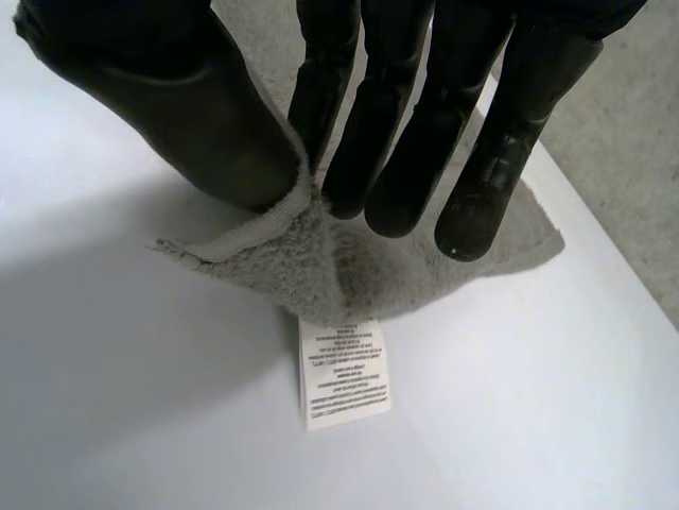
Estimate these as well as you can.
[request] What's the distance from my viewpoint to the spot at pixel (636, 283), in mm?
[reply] 562
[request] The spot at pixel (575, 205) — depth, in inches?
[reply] 22.5
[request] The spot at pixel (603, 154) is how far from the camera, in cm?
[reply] 56.8
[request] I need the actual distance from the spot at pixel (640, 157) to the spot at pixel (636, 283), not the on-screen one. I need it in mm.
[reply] 167
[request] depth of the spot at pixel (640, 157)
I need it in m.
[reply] 0.546
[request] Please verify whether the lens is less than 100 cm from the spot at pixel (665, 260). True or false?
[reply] true
